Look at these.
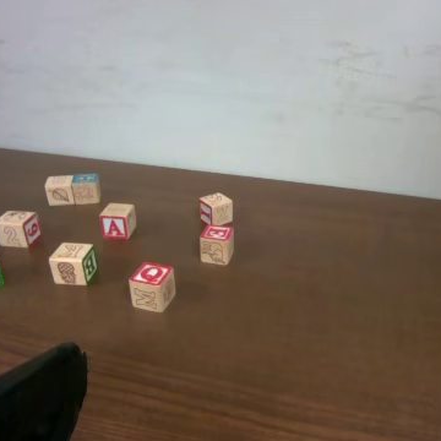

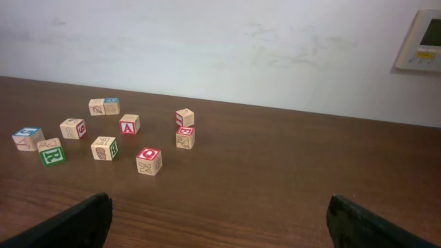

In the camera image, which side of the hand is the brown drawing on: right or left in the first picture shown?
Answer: Left.
